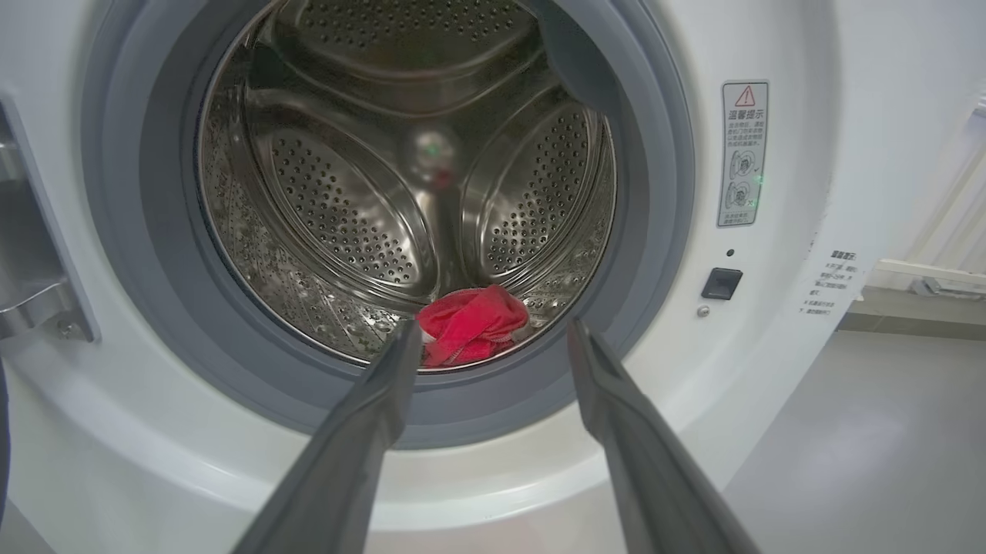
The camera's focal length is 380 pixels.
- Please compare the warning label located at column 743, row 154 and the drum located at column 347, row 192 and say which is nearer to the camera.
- the warning label
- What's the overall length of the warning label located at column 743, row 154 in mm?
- 81 mm
